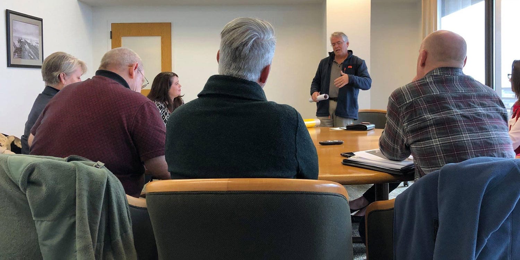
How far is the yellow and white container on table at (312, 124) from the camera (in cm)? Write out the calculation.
Opposite edges: (304, 122), (320, 121)
True size parallel to the image plane ≈ 13.7 cm
Size in the image = √((320 − 304)² + (122 − 121)²) = 16 px
Focal length ≈ 400 px
Distance from the camera = focal length × true size / size in the image = 400 × 13.7 / 16 = 342.5 cm
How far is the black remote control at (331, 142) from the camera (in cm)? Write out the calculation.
Opposite edges: (318, 143), (343, 142)
True size parallel to the image plane ≈ 13.6 cm
Size in the image = √((343 − 318)² + (143 − 142)²) = 25 px
Distance from the camera = focal length × true size / size in the image = 400 × 13.6 / 25 = 217.6 cm
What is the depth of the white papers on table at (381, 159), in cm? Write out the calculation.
Opposite edges: (353, 152), (414, 165)
True size parallel to the image plane ≈ 25.0 cm
Size in the image = √((414 − 353)² + (165 − 152)²) = 62 px
Distance from the camera = focal length × true size / size in the image = 400 × 25.0 / 62 = 161.3 cm
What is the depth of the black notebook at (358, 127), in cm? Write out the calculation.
Opposite edges: (345, 127), (375, 127)
True size parallel to the image plane ≈ 21.9 cm
Size in the image = 375 − 345 = 30 px
Distance from the camera = focal length × true size / size in the image = 400 × 21.9 / 30 = 292.0 cm
